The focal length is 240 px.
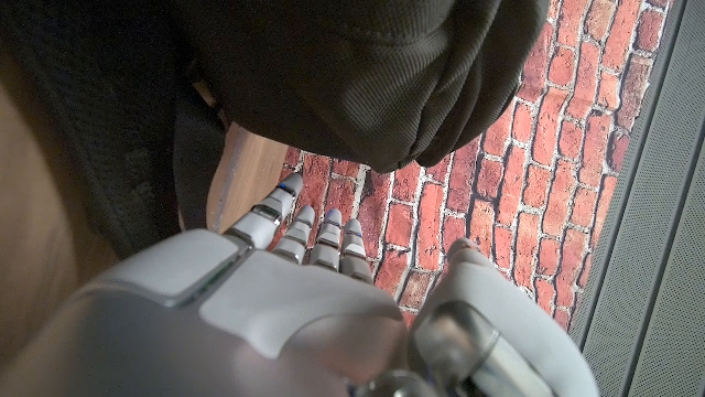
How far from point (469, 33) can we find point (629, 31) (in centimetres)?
89.6

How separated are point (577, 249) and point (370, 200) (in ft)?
1.838

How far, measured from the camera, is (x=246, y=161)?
0.989 ft

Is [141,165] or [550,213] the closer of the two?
[141,165]

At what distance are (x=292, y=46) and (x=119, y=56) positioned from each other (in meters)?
0.071

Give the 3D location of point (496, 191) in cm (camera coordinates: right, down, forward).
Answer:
(33.8, -3.6, 59.5)

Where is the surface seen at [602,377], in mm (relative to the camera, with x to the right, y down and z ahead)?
(1131, 726, 1131)

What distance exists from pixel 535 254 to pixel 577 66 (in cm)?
44.4

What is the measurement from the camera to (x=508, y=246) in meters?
0.599

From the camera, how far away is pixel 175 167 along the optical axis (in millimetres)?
130

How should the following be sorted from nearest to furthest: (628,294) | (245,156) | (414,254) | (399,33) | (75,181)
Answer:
1. (399,33)
2. (75,181)
3. (245,156)
4. (414,254)
5. (628,294)

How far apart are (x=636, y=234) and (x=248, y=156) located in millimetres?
1682

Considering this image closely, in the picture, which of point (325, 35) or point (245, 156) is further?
point (245, 156)

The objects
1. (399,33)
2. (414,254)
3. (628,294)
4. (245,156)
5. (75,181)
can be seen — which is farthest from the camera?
(628,294)

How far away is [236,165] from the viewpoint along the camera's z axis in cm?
27.7

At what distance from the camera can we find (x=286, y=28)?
0.077 meters

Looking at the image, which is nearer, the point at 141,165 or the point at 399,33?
the point at 399,33

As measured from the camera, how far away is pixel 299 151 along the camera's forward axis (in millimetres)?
517

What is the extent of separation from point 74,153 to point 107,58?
0.116 ft

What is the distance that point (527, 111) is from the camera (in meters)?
0.603

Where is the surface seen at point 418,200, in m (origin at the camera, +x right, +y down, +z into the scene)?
(0.139, -0.015, 0.555)

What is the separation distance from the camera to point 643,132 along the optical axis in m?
1.217

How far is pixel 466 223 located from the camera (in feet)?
1.895
